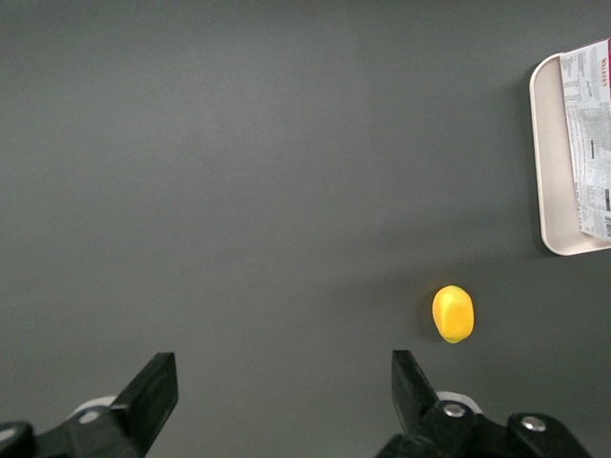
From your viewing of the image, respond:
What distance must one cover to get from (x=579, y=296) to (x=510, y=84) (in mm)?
318

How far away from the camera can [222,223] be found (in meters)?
0.535

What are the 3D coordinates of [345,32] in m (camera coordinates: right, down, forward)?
(0.047, -0.261, 0.477)

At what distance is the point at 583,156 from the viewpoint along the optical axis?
47.8 cm

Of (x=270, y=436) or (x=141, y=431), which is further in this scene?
(x=270, y=436)

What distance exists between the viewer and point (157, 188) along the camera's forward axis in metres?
0.529

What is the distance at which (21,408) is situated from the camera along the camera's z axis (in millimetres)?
617

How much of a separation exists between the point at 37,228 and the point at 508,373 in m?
0.744

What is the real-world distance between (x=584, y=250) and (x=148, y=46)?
0.661 meters

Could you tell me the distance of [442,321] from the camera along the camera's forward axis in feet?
1.689

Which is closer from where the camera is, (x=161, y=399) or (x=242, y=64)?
(x=161, y=399)

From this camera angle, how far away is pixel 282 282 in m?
0.549

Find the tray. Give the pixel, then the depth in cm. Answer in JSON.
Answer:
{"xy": [549, 143], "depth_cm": 49.2}

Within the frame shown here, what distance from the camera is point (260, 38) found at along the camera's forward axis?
1.586ft

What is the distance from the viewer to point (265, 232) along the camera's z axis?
53.5 centimetres

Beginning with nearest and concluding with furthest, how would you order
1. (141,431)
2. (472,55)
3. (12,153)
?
(141,431)
(472,55)
(12,153)

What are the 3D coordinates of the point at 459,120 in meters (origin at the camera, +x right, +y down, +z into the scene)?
(0.202, -0.151, 0.492)
